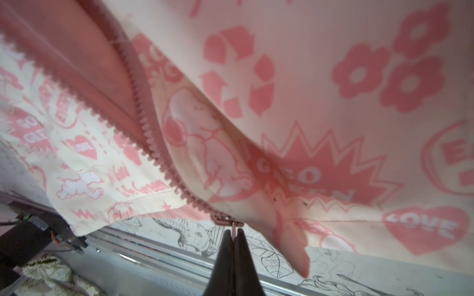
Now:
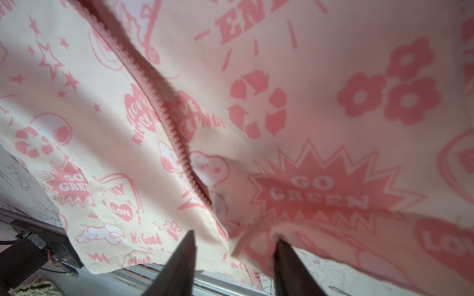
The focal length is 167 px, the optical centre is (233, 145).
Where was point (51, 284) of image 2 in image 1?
[57, 259]
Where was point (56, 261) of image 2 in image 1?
[60, 241]
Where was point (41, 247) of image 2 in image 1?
[43, 229]
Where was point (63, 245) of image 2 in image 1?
[66, 227]
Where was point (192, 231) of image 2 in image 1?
moved
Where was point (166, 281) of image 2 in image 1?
on the gripper
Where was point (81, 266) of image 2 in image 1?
[86, 245]
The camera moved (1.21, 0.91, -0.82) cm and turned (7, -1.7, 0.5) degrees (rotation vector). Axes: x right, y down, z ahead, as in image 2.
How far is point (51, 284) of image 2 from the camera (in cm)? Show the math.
Same point in image 1: (57, 259)
Lens distortion: small, but non-square pixels can throw off triangulation
Depth by eye ≈ 49.0 cm
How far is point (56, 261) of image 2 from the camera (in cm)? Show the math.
Same point in image 1: (60, 241)
Lens distortion: small, but non-square pixels can throw off triangulation
Depth by eye ≈ 32.8 cm
